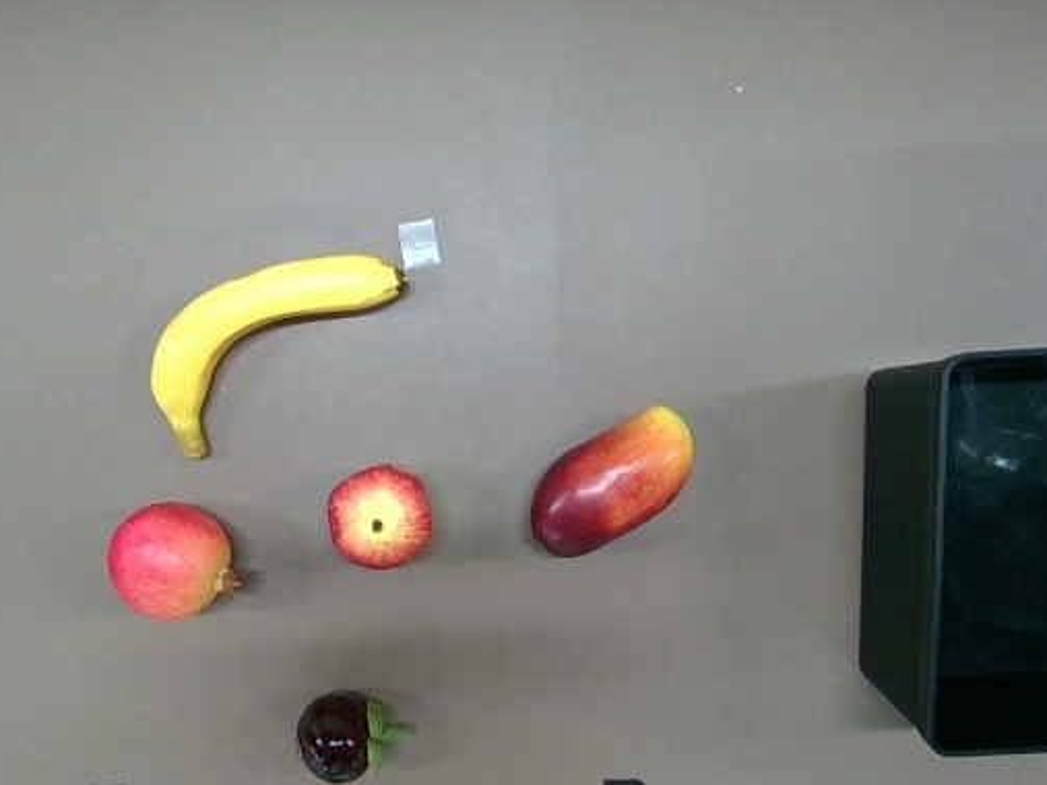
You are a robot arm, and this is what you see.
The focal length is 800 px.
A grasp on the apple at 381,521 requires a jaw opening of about 6.4 centimetres.
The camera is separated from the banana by 50.8 centimetres.
